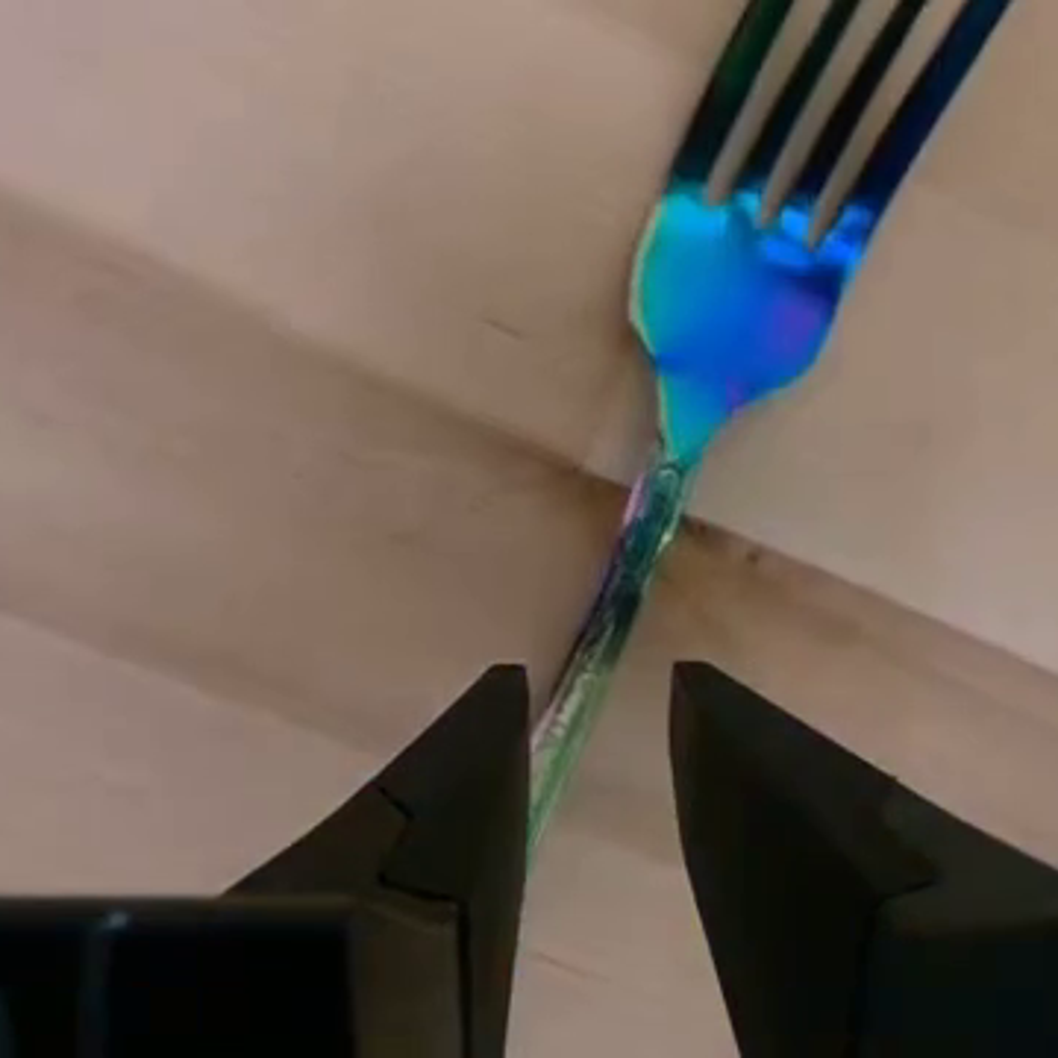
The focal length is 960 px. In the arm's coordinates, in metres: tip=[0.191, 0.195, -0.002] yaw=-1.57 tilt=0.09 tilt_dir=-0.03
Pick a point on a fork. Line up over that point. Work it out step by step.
Fork: pixel (836, 77)
Spot straight below the gripper: (602, 657)
Gap right in the picture ≈ 0.024 m
Gap up in the picture ≈ 0.067 m
Picture right, in the arm's axes = (cos(yaw), sin(yaw)) = (cos(-1.57), sin(-1.57)) = (0.001, -1.000)
Picture up, in the arm's axes = (-sin(yaw), cos(yaw)) = (1.000, 0.001)
Move = gap right × picture right + gap up × picture up = 0.024 × (0.001, -1.000) + 0.067 × (1.000, 0.001) = (0.067, -0.024) m
Target = tip + move = (0.191, 0.195) + (0.067, -0.024) = (0.258, 0.171) m
Length of the move = √(0.067² + (-0.024)²) = 0.071 m
Lined up before moving (within 0.02 m)? 0.071 ≥ 0.02, so no
